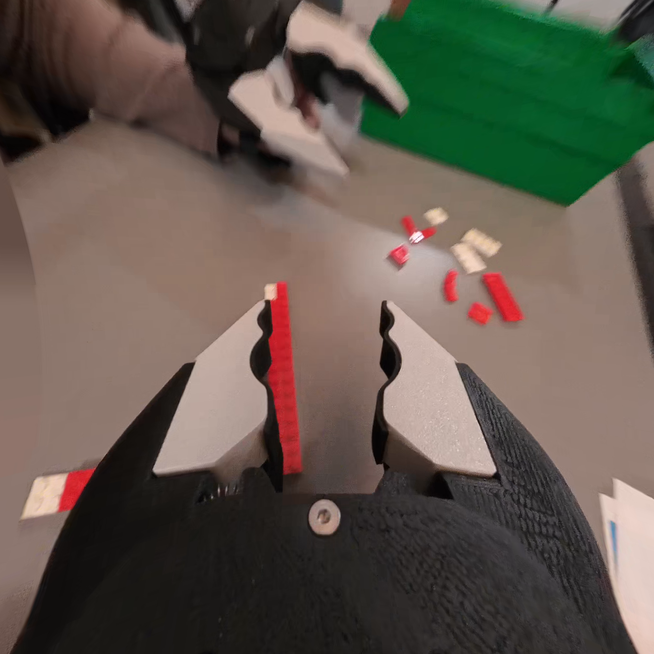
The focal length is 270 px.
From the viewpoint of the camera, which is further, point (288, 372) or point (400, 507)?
point (288, 372)

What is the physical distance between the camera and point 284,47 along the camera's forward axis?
0.198 meters

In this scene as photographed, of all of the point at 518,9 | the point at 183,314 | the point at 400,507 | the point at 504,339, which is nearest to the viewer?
the point at 400,507

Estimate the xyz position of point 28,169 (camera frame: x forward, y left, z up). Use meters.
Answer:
(0.237, 0.259, 0.136)

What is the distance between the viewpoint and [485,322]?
219mm

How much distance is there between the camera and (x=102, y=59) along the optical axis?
246mm

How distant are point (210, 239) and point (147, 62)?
0.176 meters

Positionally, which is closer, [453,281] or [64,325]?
[64,325]

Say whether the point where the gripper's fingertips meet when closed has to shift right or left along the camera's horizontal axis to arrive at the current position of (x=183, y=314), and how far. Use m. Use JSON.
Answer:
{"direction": "left", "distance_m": 0.100}

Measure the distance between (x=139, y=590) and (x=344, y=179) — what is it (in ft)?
1.058

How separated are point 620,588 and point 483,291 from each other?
0.639 feet

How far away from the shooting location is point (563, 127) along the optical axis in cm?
26.4

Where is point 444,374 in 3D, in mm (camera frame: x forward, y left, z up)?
(87, -37, -15)

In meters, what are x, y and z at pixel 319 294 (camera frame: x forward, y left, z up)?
(0.215, 0.006, 0.026)

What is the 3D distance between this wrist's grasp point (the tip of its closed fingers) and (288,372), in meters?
0.054

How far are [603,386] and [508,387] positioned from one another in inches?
3.16

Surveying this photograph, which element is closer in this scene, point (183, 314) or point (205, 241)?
point (183, 314)

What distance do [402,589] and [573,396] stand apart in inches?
9.10

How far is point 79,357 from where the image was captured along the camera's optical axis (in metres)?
0.168

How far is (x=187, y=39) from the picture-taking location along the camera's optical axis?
0.639ft

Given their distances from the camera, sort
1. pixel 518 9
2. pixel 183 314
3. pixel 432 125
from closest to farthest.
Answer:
pixel 183 314
pixel 432 125
pixel 518 9

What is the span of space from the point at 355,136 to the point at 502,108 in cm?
15.5

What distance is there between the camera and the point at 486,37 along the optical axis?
0.356 meters

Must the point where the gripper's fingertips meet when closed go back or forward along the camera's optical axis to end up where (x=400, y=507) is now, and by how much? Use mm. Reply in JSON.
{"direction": "back", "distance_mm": 102}

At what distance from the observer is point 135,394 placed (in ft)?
0.531

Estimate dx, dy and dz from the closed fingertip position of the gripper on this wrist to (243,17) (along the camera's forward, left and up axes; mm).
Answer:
(33, 56, 197)

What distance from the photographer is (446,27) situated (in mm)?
359
